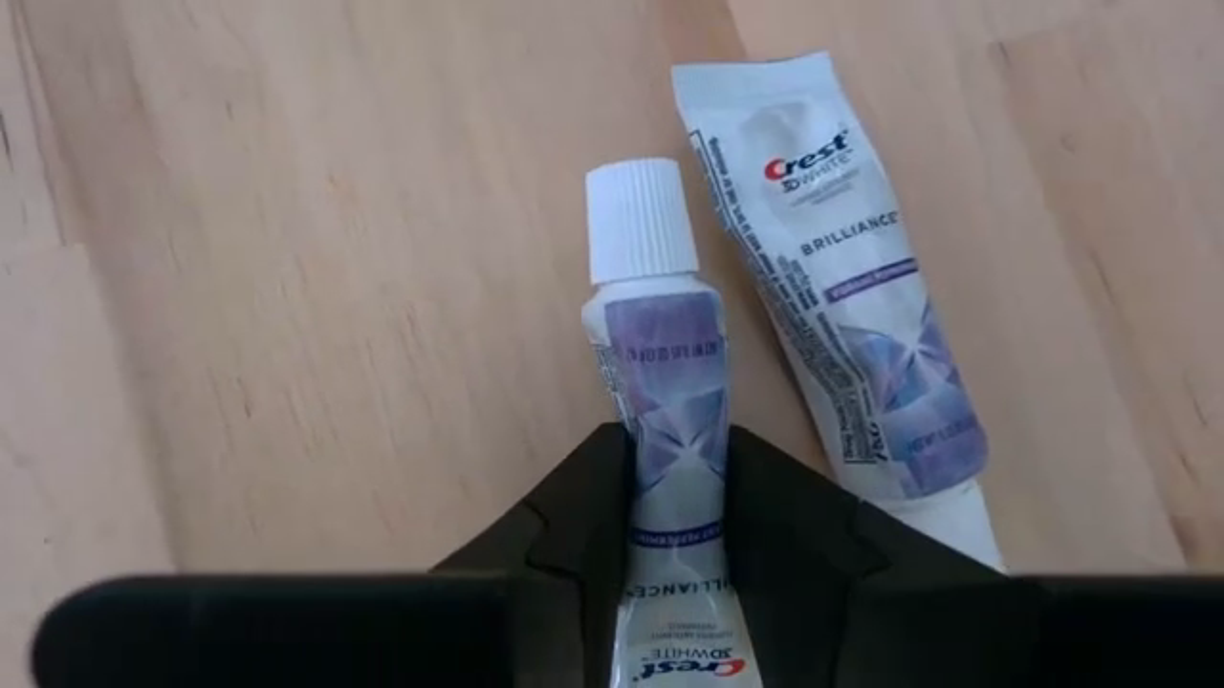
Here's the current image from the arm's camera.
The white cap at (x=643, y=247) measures 1.5 cm across.
